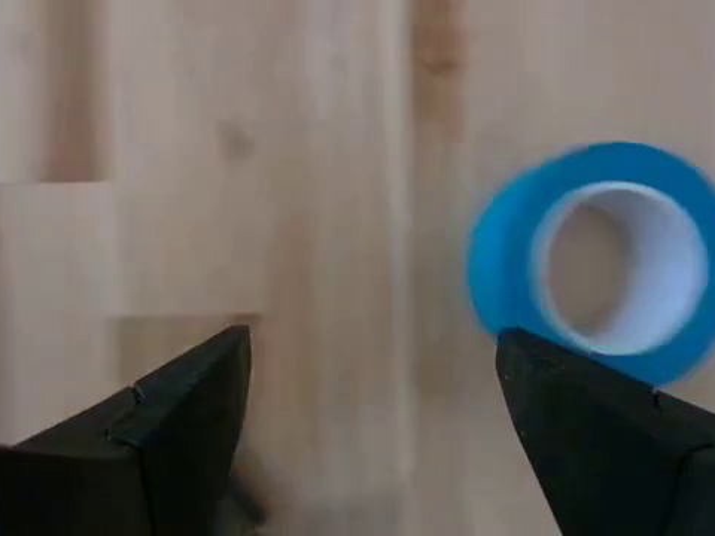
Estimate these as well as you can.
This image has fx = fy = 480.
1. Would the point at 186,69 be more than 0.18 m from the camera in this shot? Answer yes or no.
no
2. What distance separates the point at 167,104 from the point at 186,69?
approx. 0.012 m
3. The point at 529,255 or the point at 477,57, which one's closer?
the point at 529,255
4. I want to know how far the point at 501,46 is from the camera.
approx. 0.141 m
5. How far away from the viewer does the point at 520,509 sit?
approx. 0.146 m
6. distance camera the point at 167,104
approx. 0.136 m
